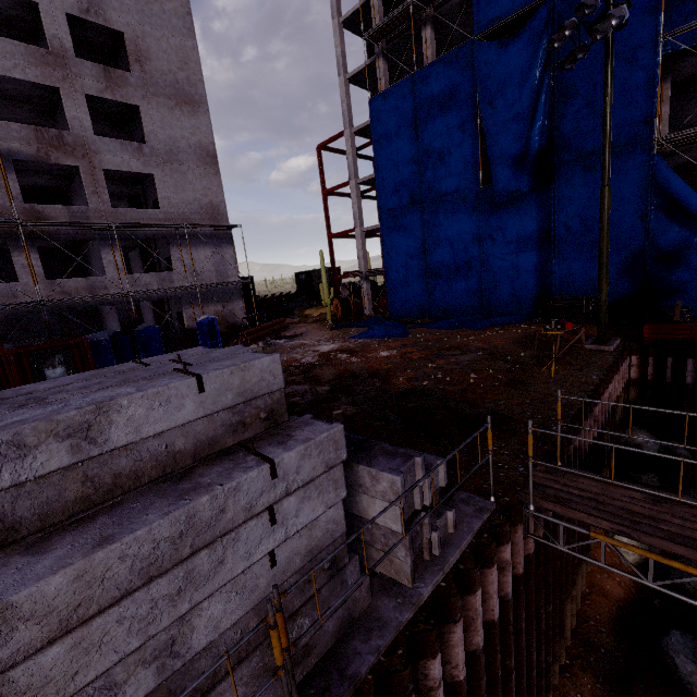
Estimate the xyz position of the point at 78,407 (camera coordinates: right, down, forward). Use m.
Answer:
(-1.97, 0.43, 2.55)

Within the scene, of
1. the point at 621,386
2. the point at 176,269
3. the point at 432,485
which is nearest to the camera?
the point at 432,485

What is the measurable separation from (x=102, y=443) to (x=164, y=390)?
56cm

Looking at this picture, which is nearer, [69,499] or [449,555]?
[69,499]

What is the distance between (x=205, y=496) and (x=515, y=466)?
225 inches

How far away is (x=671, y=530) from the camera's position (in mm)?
4508

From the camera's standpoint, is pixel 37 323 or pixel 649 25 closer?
pixel 649 25

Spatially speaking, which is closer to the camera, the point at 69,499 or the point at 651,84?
the point at 69,499

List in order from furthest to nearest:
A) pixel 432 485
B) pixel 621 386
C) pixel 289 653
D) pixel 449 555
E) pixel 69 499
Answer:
pixel 621 386, pixel 449 555, pixel 432 485, pixel 289 653, pixel 69 499

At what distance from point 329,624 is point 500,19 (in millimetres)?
26619

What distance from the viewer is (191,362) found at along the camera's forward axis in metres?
3.80

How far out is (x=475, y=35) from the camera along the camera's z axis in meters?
19.6

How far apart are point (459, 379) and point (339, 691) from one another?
937 cm

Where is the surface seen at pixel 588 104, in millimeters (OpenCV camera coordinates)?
(11596, -11806, 16828)

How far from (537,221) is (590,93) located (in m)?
5.94

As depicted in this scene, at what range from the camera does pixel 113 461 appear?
2682 millimetres

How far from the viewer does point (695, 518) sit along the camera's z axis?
4.65 meters

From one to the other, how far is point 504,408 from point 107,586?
8661 mm

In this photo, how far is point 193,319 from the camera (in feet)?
82.0

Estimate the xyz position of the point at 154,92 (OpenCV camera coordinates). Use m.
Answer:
(-12.51, -16.50, 22.42)

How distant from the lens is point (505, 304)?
2169cm

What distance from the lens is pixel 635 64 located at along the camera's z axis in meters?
15.4

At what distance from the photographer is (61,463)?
2.45 m
